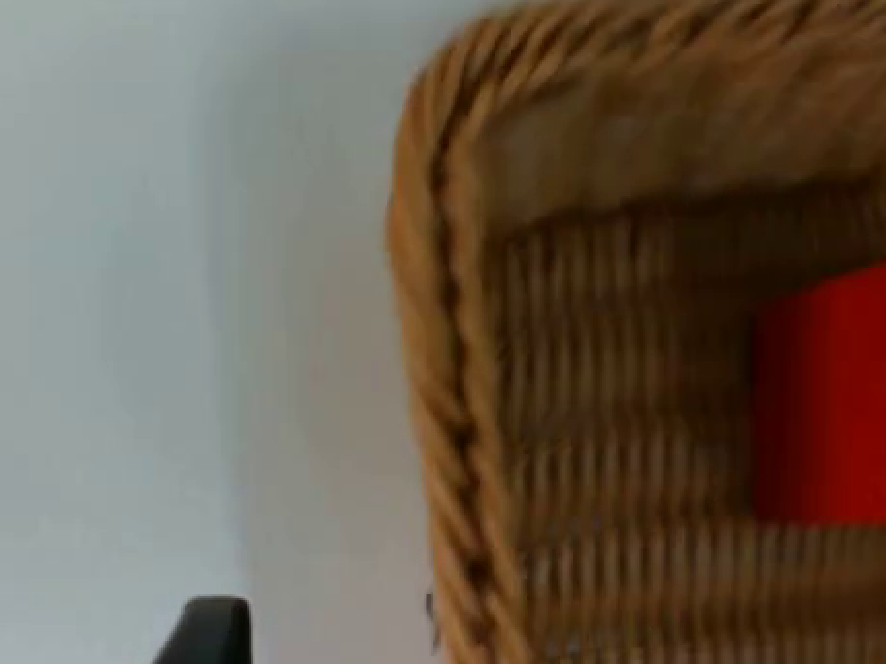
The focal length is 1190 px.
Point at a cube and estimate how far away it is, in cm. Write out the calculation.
Pixel: (832, 387)
Endpoints: (825, 282), (825, 523)
Apparent size = 523 - 282 = 241 px
True size ≈ 4.9 cm
Depth = focal length · true size / apparent size = 1190 · 4.9 / 241 = 24.2 cm
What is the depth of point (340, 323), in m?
0.269
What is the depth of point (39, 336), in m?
0.256
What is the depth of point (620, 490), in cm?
26.6
